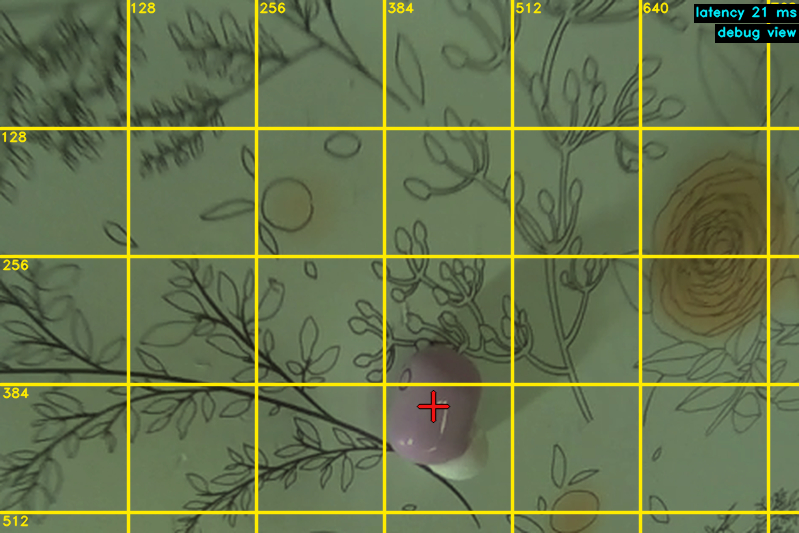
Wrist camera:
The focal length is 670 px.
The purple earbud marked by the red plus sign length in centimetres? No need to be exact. 2 cm
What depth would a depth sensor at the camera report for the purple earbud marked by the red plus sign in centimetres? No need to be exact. 12 cm
